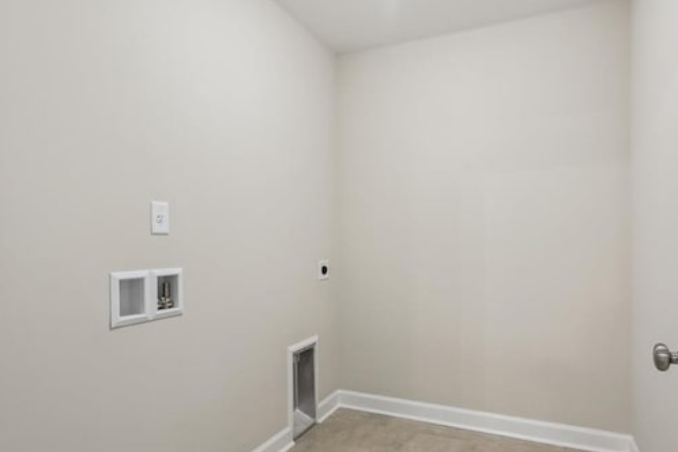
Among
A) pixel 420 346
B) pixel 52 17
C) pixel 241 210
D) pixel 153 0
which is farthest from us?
pixel 420 346

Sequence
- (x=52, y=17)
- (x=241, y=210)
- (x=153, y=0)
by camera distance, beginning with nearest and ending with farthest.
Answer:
(x=52, y=17) < (x=153, y=0) < (x=241, y=210)

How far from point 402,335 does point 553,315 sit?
0.96m

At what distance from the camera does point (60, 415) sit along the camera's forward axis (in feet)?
4.33

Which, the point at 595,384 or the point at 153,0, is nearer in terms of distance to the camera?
the point at 153,0

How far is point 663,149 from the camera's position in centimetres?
147

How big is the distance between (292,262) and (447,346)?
113 centimetres

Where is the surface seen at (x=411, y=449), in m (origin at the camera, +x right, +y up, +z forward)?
(0.42, -1.27, 2.17)

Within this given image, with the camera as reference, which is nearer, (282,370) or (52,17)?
(52,17)

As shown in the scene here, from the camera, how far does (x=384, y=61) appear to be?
109 inches

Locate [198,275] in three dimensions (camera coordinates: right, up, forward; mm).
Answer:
(-613, -223, 1805)

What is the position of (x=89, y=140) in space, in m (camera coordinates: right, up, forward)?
(-0.83, 0.28, 1.43)

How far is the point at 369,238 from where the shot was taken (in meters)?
2.78

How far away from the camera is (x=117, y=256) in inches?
58.8

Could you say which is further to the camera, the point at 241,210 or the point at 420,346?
the point at 420,346

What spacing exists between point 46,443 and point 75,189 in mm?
795

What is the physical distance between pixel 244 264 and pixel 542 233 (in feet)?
5.55

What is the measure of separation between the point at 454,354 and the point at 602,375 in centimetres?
84

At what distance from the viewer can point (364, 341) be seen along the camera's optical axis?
278 centimetres

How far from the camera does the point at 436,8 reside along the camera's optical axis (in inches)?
90.7

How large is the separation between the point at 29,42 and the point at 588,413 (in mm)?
2953

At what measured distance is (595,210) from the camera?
2.12m

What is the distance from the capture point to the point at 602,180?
2106mm
